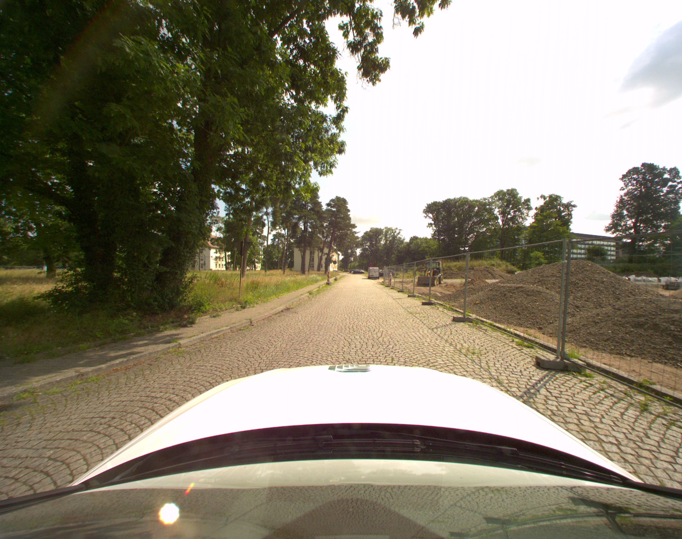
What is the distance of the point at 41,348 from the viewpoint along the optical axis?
4.53m

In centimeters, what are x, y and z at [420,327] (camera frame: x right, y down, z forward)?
(196, 153, 669)

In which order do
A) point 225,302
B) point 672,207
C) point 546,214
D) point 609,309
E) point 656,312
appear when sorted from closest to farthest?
point 656,312 < point 609,309 < point 225,302 < point 672,207 < point 546,214

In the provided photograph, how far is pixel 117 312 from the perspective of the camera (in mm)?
6780

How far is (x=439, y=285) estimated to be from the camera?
86.0 feet

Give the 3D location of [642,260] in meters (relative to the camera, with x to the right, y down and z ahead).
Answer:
(57.44, -1.32, 49.42)

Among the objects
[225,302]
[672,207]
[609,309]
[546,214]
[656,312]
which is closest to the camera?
[656,312]

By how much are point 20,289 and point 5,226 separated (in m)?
17.3

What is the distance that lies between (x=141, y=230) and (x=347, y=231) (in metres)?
51.3

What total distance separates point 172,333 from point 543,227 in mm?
78302

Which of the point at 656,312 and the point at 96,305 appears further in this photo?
the point at 96,305

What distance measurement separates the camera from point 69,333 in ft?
17.3

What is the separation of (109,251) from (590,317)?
14.3 metres

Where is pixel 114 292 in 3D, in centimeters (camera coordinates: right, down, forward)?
(-634, 65, 698)

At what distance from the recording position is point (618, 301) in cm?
669

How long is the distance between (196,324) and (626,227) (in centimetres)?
7875

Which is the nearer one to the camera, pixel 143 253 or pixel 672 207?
pixel 143 253

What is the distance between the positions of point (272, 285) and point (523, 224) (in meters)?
83.3

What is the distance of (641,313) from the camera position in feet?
19.7

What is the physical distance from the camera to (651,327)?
5.72 meters

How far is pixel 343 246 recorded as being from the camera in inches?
2184

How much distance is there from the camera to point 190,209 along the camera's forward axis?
6441 mm
